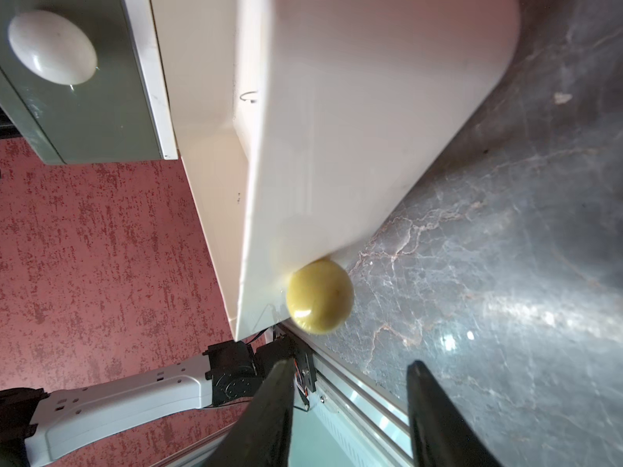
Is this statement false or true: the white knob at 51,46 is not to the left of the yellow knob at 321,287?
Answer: false
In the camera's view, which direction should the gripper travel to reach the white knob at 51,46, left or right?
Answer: left
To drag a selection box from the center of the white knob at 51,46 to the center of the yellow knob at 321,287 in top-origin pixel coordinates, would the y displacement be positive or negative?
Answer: positive
